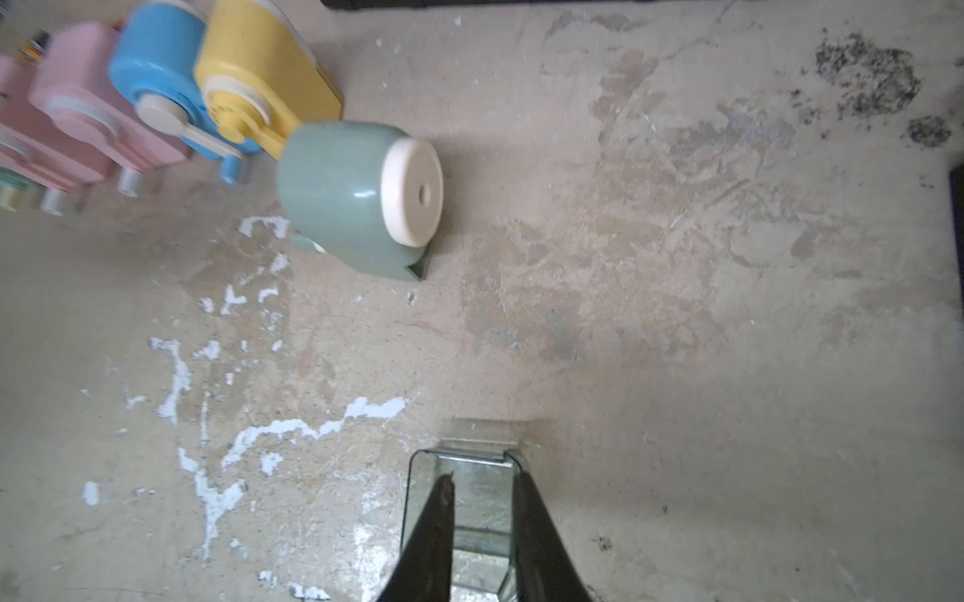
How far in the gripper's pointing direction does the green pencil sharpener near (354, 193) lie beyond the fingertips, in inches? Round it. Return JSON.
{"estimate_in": 4}
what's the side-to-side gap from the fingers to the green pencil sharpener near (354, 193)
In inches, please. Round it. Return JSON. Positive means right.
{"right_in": -2}
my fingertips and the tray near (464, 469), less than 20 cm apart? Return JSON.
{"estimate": true}
